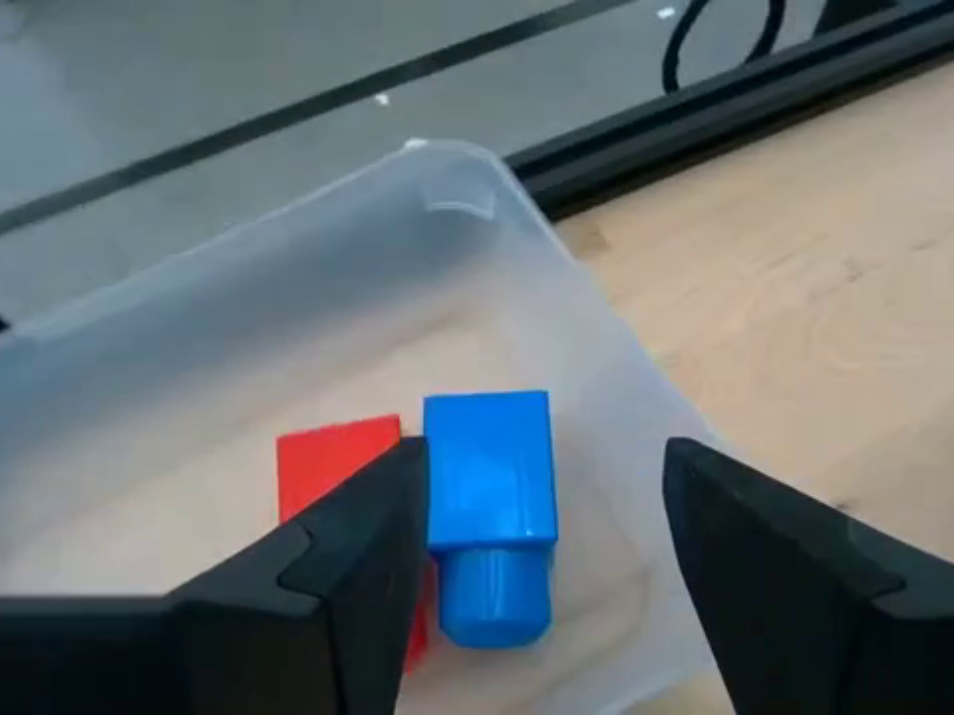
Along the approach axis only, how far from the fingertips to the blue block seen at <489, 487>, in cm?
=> 3.4 cm
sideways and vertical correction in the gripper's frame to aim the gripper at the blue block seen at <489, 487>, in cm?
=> left by 0.9 cm, down by 2.3 cm
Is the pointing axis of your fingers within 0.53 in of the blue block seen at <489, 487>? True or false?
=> false
